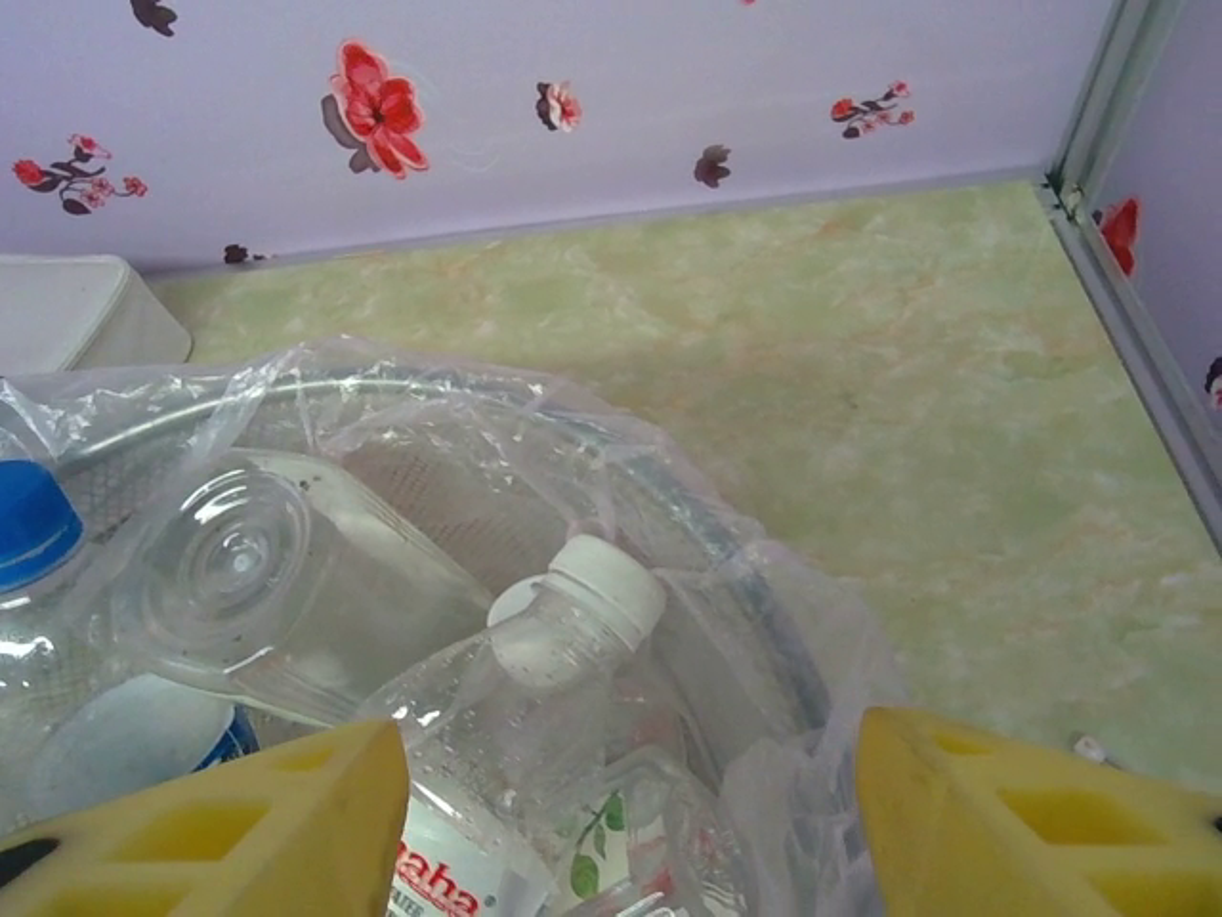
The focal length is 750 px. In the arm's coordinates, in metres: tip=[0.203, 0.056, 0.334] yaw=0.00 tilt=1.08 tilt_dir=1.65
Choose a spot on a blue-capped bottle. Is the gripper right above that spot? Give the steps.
Blue-capped bottle: at (27, 526)
Where the gripper would land: below the image
Error right in the image ~ -0.148 m
Error up in the image ~ 0.069 m
Image right, in the arm's axes = (cos(yaw), sin(yaw)) = (cos(0.00), sin(0.00)) = (1.000, 0.000)
Image up, in the arm's axes = (-sin(yaw), cos(yaw)) = (0.000, 1.000)
Move = error right * image right + error up * image up = -0.148 * (1.000, 0.000) + 0.069 * (0.000, 1.000) = (-0.148, 0.069) m
Target = tip + move = (0.203, 0.056) + (-0.148, 0.069) = (0.055, 0.125) m
Distance to move = sqrt((-0.148)**2 + 0.069**2) = 0.163 m
Lined up (within 0.02 m)? 0.163 >= 0.02, so no
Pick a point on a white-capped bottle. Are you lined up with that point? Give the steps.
White-capped bottle: at (571, 612)
Where the gripper would land: below the image
Error right in the image ~ -0.025 m
Error up in the image ~ 0.055 m
Image right, in the arm's axes = (cos(yaw), sin(yaw)) = (cos(0.00), sin(0.00)) = (1.000, 0.000)
Image up, in the arm's axes = (-sin(yaw), cos(yaw)) = (0.000, 1.000)
Move = error right * image right + error up * image up = -0.025 * (1.000, 0.000) + 0.055 * (0.000, 1.000) = (-0.025, 0.055) m
Target = tip + move = (0.203, 0.056) + (-0.025, 0.055) = (0.178, 0.111) m
Distance to move = sqrt((-0.025)**2 + 0.055**2) = 0.060 m
Lined up (within 0.02 m)? 0.060 >= 0.02, so no
